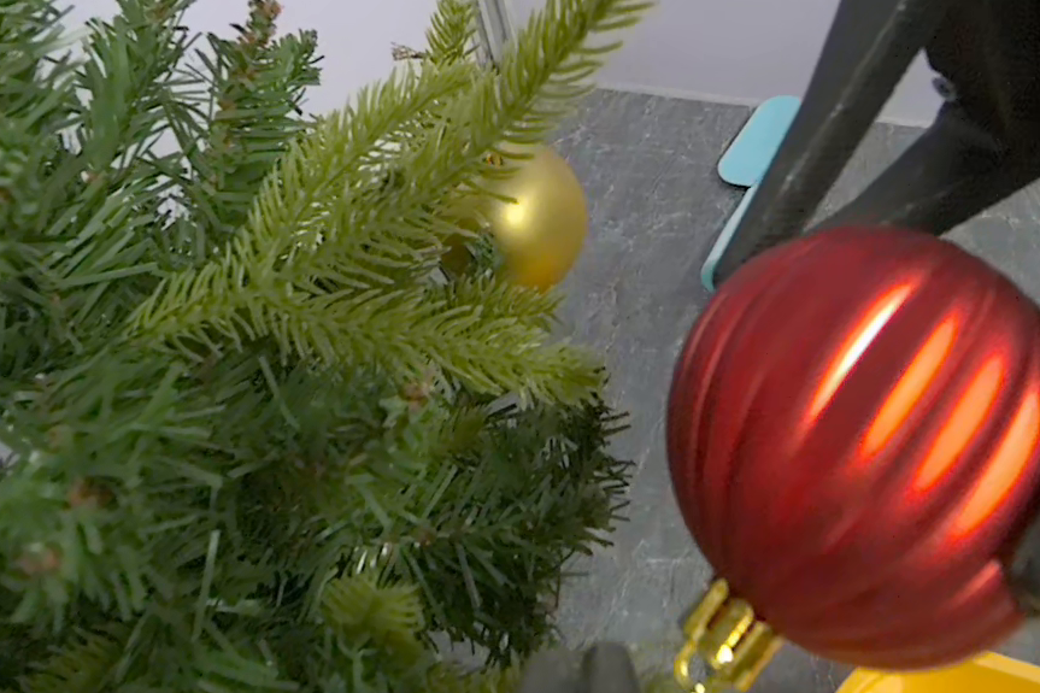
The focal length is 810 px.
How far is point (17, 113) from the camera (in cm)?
16.8
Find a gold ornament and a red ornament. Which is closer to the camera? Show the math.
Gold ornament: pixel (544, 248), depth: about 28.7 cm
Red ornament: pixel (881, 418), depth: about 9.0 cm
Depths: 9.0 < 28.7
Closer: red ornament
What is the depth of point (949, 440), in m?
0.088
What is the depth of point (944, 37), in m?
0.128
